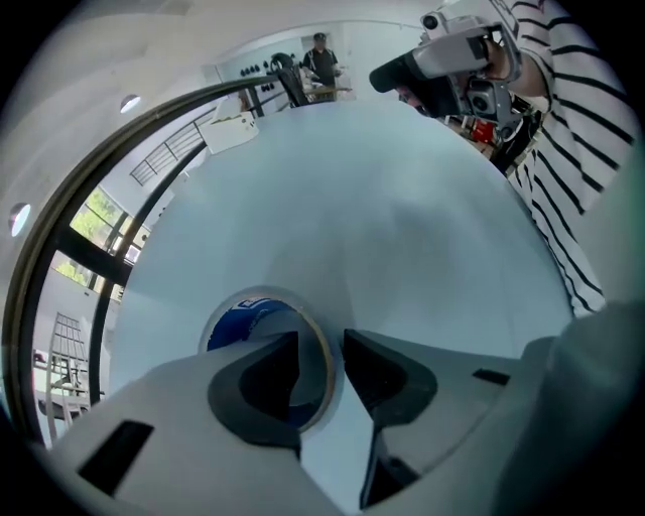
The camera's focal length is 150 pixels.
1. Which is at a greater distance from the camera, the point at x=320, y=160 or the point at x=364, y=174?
The more distant is the point at x=320, y=160.
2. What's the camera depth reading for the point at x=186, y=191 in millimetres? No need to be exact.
Somewhere near 322 mm.
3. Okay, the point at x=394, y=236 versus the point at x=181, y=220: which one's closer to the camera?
It's the point at x=394, y=236.
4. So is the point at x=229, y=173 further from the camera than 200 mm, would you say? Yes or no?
yes
